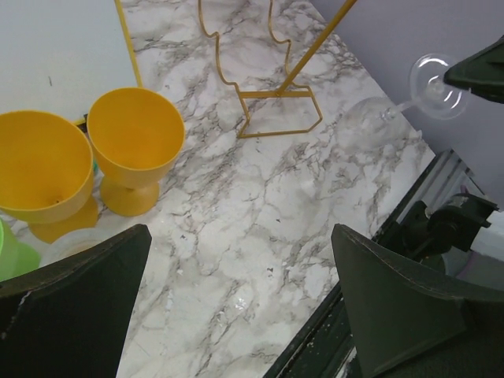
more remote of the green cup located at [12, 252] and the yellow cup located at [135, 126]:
The yellow cup
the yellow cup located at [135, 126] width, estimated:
8 centimeters
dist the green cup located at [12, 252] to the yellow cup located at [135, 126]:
16 centimeters
